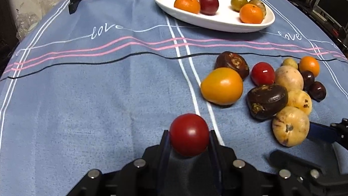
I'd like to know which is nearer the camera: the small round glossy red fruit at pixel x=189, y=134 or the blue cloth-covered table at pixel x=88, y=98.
The small round glossy red fruit, it seems.
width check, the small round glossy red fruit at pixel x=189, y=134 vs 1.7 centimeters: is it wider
yes
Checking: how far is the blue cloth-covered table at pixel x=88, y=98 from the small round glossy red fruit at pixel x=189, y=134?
~0.119 meters
